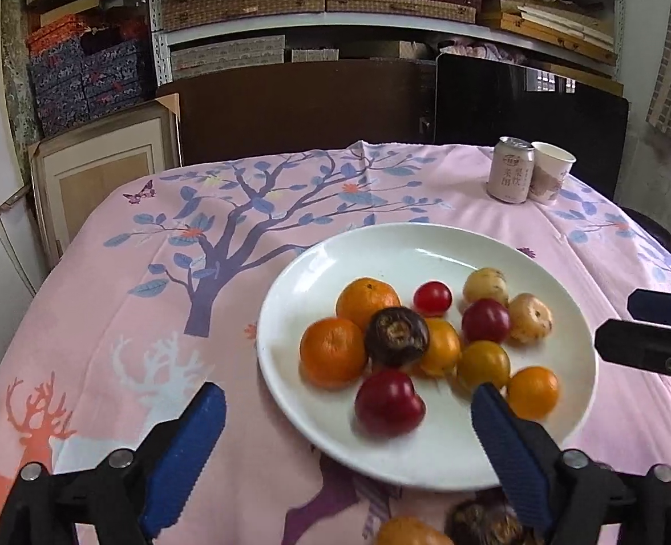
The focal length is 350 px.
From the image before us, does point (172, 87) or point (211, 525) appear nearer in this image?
point (211, 525)

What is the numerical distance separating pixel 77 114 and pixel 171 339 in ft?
4.31

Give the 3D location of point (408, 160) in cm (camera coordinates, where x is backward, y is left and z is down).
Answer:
(-57.6, -12.5, -19.4)

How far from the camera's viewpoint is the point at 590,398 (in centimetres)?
17.4

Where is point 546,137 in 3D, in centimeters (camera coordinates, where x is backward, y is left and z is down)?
(-110.2, -79.9, -53.2)

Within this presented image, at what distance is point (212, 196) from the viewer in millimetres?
482

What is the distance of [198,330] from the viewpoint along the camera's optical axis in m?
0.28

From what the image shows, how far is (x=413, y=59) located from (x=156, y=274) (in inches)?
46.28

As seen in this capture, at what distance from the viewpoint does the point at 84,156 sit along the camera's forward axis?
95.6cm

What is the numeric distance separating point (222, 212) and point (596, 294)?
463 mm

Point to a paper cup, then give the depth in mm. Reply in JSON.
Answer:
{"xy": [552, 171], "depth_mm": 433}

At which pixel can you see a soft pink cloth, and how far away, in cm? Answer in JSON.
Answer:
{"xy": [124, 318], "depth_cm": 28.4}

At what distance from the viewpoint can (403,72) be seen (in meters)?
1.04

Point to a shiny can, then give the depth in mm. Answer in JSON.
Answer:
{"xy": [511, 170], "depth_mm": 441}

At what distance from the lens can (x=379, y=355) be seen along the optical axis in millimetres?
202

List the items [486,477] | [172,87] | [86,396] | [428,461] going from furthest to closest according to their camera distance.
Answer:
[172,87] > [86,396] > [428,461] > [486,477]

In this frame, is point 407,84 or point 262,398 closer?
point 262,398

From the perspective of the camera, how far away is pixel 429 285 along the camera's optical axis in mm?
272

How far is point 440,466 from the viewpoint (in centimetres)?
17.5

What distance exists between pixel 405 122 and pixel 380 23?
37.5 centimetres
